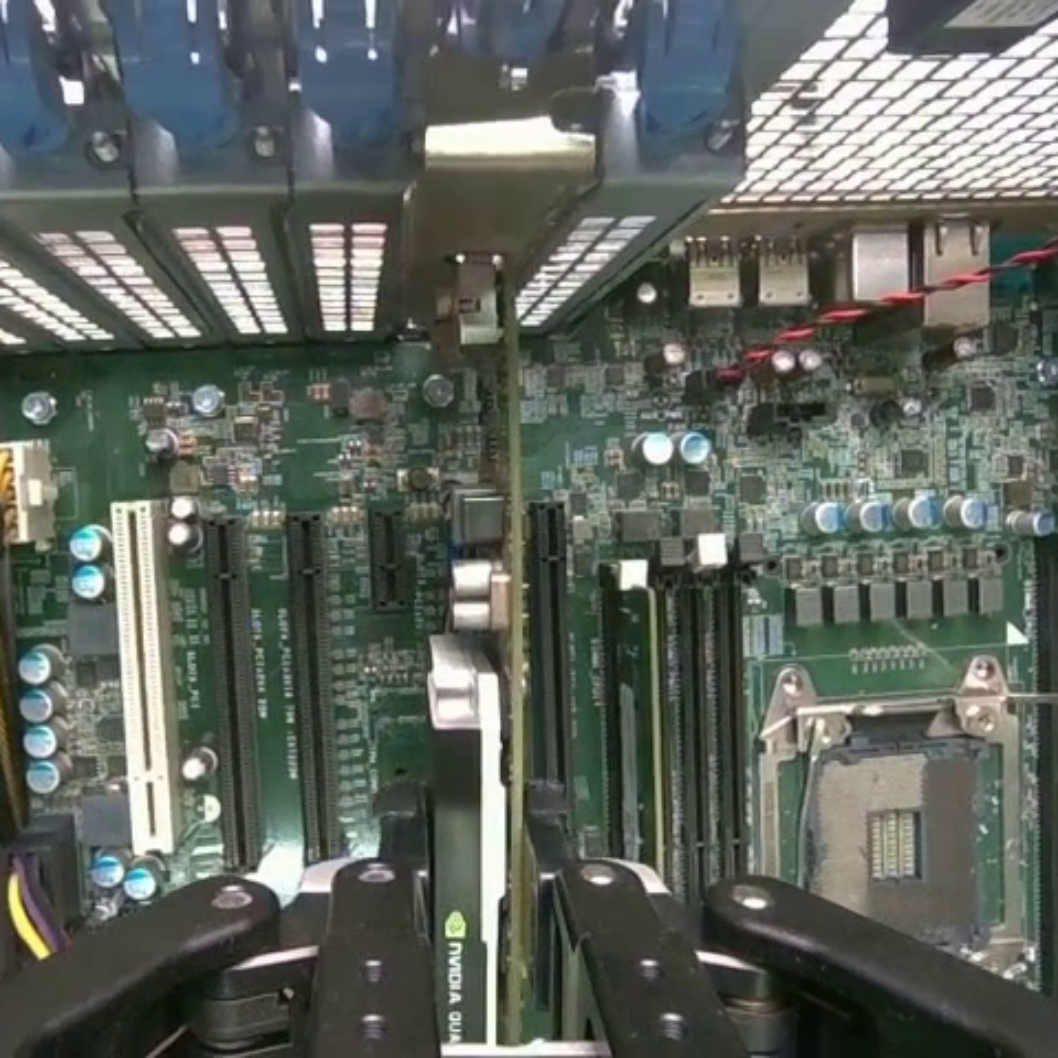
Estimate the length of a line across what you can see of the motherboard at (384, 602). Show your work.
Real size ≈ 27.8 cm
Opposite edges: (12, 593), (1039, 620)
Size in pixels = √((1039 − 12)² + (620 − 593)²) = 1027 px
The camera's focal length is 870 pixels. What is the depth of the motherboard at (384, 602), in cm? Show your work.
Depth = focal length × real size ÷ size in pixels = 870 × 27.8 ÷ 1027 = 23.6 cm
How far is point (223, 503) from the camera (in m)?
0.222
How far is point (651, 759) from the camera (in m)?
0.229
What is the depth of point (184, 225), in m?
0.126
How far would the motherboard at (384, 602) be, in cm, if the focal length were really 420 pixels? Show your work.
Depth = focal length × real size ÷ size in pixels = 420 × 27.8 ÷ 1027 = 11.4 cm
